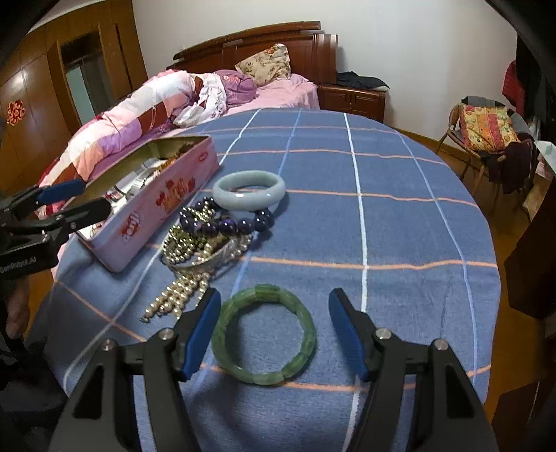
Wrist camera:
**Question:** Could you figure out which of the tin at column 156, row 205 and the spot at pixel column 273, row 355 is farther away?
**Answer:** The tin at column 156, row 205

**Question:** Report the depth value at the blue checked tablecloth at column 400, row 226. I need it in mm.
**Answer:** Roughly 166 millimetres

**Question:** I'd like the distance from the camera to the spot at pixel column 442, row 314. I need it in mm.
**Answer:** Roughly 103 millimetres

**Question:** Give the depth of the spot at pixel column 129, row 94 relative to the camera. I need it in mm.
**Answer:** Roughly 1939 millimetres

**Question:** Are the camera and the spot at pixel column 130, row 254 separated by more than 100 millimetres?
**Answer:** Yep

